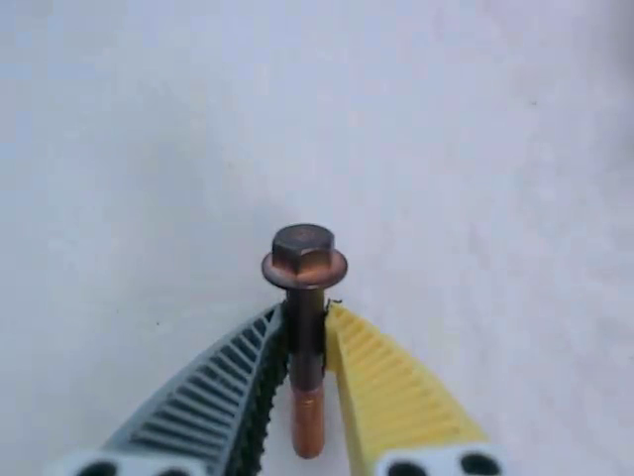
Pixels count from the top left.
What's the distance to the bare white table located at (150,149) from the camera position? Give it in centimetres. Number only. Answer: 17.4
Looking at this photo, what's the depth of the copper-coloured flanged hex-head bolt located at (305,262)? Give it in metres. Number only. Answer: 0.107
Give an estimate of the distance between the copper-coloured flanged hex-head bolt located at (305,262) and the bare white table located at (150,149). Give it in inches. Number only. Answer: 3.9
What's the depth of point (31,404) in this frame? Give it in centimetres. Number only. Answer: 16.5
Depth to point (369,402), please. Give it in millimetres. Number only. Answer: 93
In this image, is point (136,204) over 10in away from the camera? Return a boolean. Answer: False
